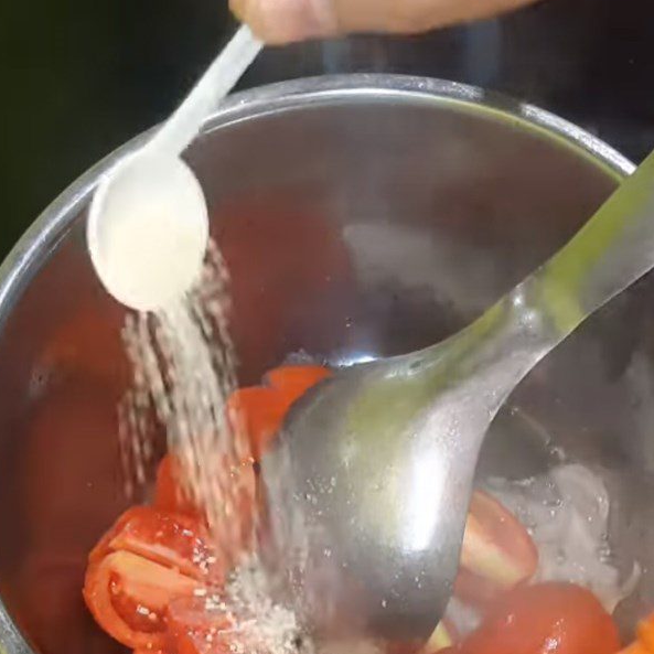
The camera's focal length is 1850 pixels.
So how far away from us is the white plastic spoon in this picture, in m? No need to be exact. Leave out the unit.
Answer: 0.49
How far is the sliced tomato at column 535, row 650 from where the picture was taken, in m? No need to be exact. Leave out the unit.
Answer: 0.49
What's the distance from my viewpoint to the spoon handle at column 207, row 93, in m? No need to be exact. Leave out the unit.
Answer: 0.47
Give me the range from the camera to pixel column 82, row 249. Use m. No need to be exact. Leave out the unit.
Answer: 0.50
